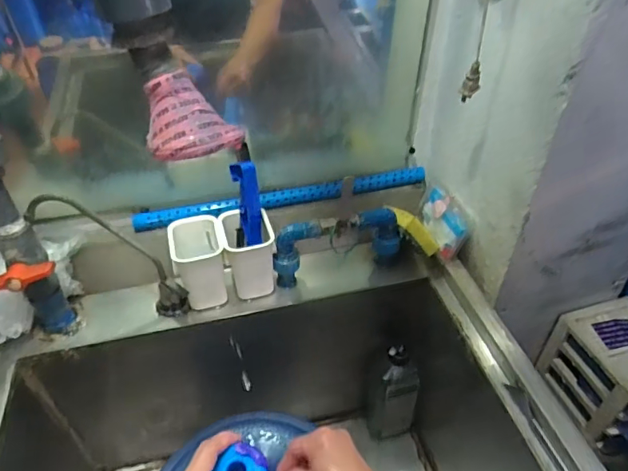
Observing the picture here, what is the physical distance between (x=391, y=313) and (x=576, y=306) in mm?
293

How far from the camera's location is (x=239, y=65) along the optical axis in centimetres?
108.2

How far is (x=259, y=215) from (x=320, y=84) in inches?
8.17

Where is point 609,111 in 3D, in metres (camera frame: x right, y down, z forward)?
(0.322, -0.136, 0.522)

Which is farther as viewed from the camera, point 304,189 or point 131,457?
point 131,457

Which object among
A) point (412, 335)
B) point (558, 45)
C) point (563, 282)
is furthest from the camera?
point (412, 335)

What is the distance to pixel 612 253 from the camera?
2.286ft

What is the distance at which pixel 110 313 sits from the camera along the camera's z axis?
0.72 meters

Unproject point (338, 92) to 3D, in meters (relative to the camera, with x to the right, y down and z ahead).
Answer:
(0.035, -0.209, 0.696)

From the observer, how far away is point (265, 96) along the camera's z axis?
117.6 cm

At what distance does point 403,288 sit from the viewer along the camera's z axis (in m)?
0.78

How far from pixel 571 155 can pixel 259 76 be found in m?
0.81

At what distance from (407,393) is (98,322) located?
1.727 ft

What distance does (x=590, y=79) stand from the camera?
18.94 inches

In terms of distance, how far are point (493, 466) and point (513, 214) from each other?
596mm

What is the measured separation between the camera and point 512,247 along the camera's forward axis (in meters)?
0.63

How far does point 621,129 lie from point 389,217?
30.6cm

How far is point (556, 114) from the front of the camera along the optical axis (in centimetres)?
51.2

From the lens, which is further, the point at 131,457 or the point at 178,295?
the point at 131,457

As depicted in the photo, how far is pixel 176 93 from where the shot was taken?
1.067ft

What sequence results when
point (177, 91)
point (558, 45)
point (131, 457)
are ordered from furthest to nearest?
1. point (131, 457)
2. point (558, 45)
3. point (177, 91)

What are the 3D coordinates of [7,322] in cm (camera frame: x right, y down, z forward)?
(-41.0, 11.6, 63.9)

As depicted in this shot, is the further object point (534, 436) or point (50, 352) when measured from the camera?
point (50, 352)
